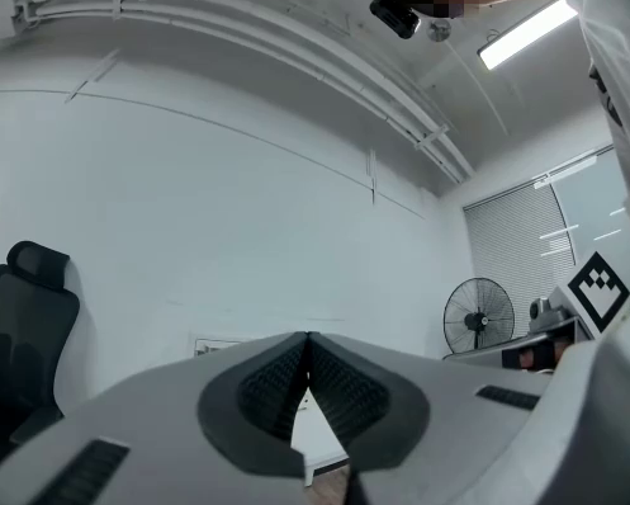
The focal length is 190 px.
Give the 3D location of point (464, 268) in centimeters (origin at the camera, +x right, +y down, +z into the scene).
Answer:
(169.7, 19.7, 188.7)

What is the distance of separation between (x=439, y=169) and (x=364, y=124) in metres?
1.410

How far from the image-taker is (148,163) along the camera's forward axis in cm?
74.1

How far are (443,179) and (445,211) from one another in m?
0.508

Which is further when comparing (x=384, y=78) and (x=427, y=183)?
(x=427, y=183)

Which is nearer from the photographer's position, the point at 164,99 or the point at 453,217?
the point at 164,99

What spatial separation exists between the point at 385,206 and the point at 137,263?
1.816 m

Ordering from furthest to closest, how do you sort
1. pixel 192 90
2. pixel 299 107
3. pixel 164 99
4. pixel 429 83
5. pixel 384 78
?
pixel 429 83 → pixel 299 107 → pixel 384 78 → pixel 192 90 → pixel 164 99

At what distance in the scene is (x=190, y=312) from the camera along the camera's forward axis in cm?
75.1

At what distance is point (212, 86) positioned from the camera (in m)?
1.017

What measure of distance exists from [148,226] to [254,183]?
0.614m

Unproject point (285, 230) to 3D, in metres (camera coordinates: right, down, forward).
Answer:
(-0.169, -0.129, 1.091)

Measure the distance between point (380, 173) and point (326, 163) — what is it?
0.684 m

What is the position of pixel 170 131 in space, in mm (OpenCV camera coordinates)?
(-847, -712, 823)

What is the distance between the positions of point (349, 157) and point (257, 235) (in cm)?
112.4

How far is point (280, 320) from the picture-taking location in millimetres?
964

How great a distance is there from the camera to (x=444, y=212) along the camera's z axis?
2256mm

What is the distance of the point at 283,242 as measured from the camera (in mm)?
1066

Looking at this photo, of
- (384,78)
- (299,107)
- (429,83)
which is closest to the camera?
(384,78)

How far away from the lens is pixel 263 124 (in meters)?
1.175

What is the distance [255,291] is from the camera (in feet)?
3.050

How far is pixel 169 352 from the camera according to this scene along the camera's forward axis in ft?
2.175

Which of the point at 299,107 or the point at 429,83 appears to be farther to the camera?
the point at 429,83
